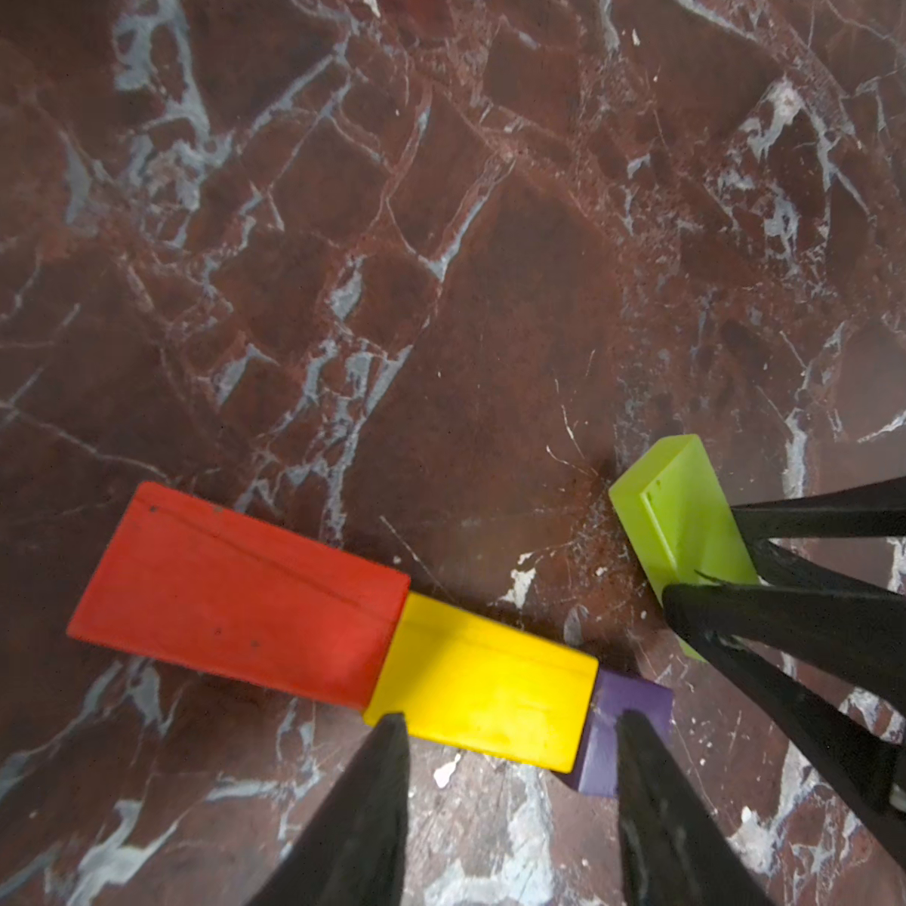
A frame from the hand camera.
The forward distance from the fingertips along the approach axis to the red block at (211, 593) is 2.0 centimeters.
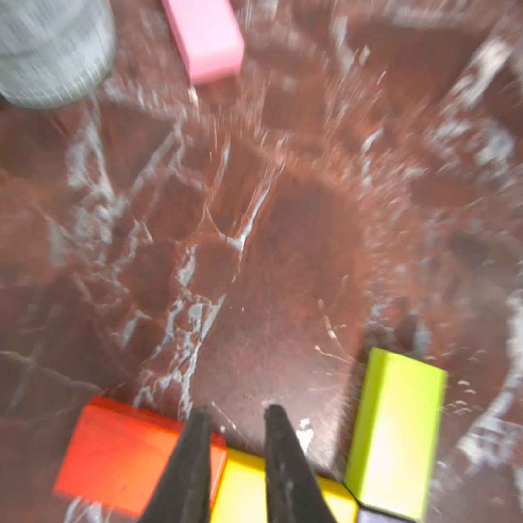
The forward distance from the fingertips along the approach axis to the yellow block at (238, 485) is 1.4 centimeters.
